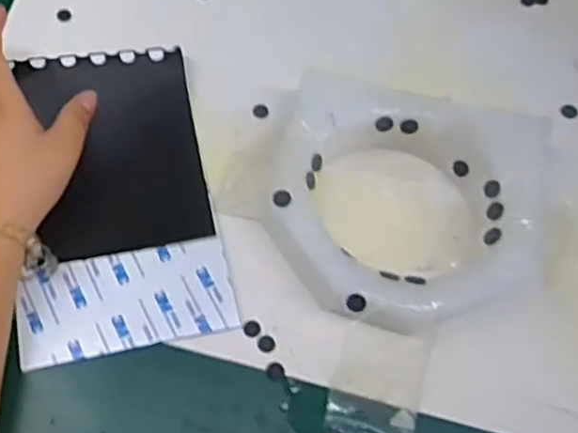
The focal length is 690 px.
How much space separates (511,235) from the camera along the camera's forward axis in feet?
1.32

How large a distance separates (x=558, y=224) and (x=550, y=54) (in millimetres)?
137

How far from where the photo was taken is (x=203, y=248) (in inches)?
16.12

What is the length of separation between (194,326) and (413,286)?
12.0cm

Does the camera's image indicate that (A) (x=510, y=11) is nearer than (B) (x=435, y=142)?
No

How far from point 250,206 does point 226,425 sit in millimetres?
126

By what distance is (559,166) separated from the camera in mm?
452

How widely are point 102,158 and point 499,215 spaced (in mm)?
240

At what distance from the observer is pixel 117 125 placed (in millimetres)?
438

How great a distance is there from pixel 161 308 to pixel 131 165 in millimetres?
102

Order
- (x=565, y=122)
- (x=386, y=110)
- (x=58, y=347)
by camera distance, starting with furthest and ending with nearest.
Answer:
(x=565, y=122)
(x=386, y=110)
(x=58, y=347)

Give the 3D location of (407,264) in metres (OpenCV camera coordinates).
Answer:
(0.067, 0.027, 0.434)

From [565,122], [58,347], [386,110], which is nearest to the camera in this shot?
[58,347]

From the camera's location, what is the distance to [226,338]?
15.46 inches

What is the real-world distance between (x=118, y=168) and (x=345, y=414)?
201 millimetres

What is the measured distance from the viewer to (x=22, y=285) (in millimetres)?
388

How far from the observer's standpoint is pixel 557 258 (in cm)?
43.1

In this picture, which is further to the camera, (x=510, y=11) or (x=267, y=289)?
(x=510, y=11)

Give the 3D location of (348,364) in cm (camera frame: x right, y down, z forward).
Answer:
(2.9, 8.0, 39.6)

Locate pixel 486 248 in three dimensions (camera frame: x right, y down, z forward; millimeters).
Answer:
(104, 16, 408)

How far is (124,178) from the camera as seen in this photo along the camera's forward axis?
0.44 meters

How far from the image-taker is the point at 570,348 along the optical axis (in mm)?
419

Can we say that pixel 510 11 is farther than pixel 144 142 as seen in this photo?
Yes
